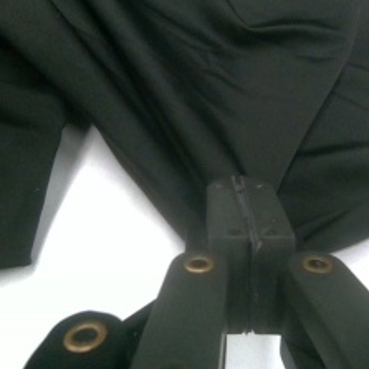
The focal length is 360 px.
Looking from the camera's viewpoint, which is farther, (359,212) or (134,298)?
(359,212)

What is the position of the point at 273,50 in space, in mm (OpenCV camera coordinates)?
(46, -68, 180)

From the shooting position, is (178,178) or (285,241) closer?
(285,241)

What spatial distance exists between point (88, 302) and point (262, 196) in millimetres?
59

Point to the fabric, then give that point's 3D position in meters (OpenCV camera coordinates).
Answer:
[182, 71], at (-0.001, -0.052, 0.167)

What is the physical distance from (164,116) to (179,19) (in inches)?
2.33

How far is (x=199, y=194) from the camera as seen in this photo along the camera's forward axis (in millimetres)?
126

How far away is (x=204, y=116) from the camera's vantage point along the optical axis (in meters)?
0.154

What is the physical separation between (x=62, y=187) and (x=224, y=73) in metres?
0.101

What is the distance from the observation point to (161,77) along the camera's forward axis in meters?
0.159

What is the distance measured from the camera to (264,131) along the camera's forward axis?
15.2 centimetres

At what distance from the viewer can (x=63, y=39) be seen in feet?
0.517

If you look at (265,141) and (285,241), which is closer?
(285,241)

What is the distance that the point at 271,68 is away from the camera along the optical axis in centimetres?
17.5

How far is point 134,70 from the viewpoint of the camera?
0.162 m

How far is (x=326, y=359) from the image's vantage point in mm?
55

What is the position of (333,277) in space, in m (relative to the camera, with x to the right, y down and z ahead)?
(0.028, 0.018, 0.067)

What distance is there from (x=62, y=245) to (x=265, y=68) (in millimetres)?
125
